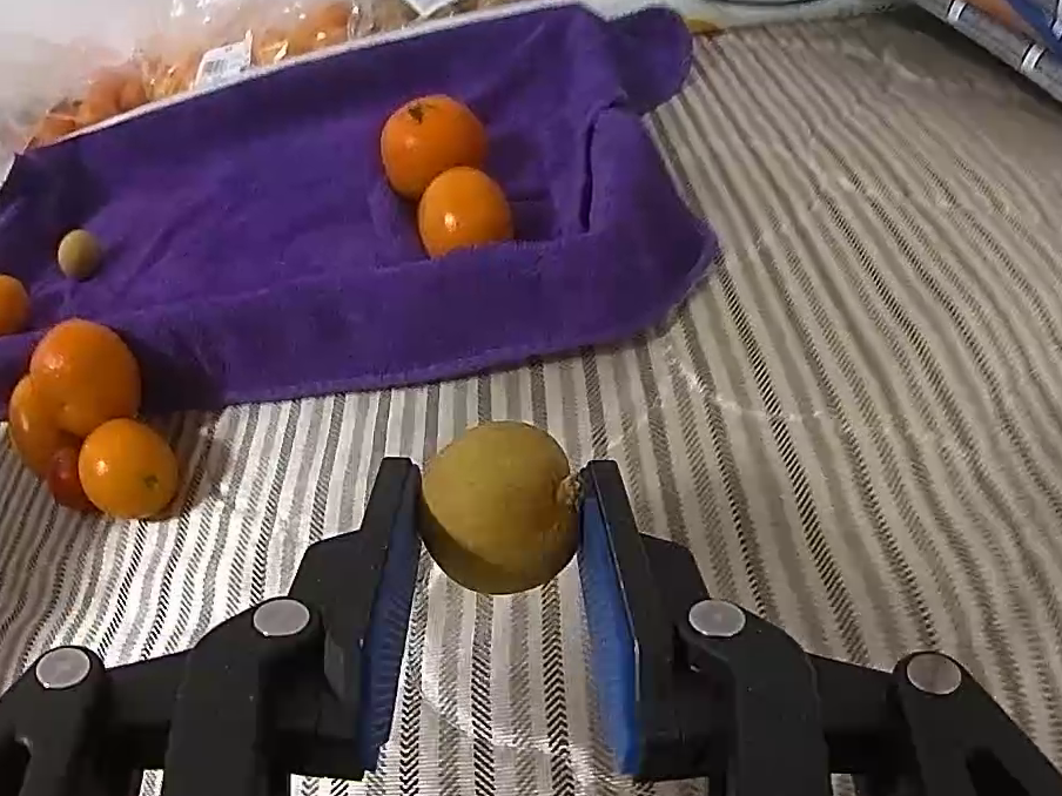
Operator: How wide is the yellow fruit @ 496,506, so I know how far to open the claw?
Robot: Close to 2.3cm.
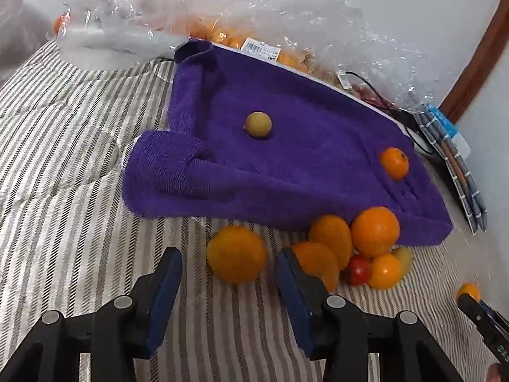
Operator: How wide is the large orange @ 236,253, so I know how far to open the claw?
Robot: Close to 3.4cm.
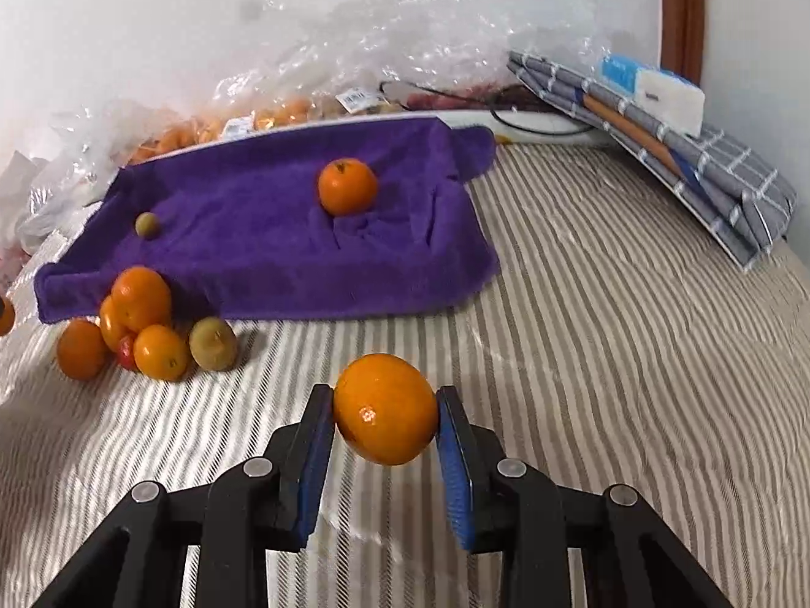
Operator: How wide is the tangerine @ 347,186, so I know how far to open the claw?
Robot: Close to 4.2cm.
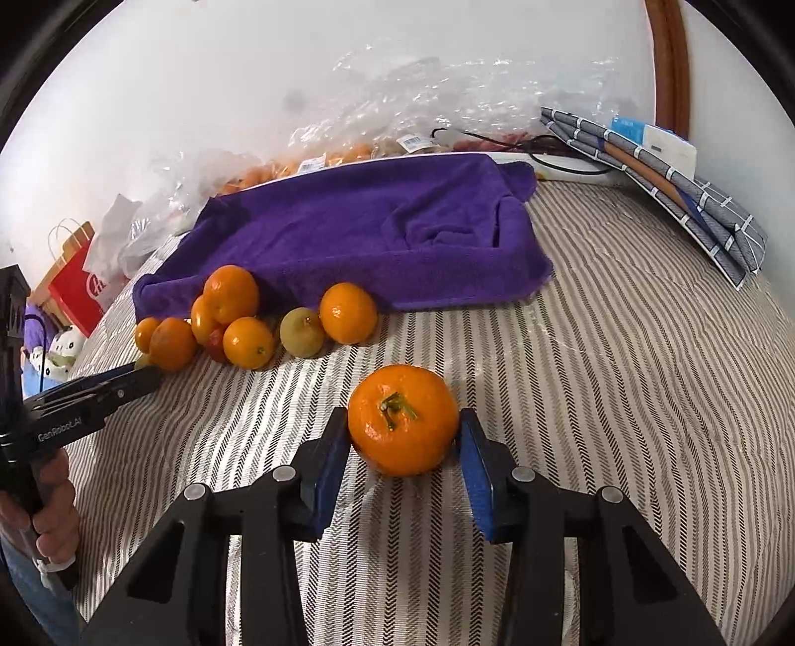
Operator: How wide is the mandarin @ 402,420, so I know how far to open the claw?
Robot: Close to 4.0cm.
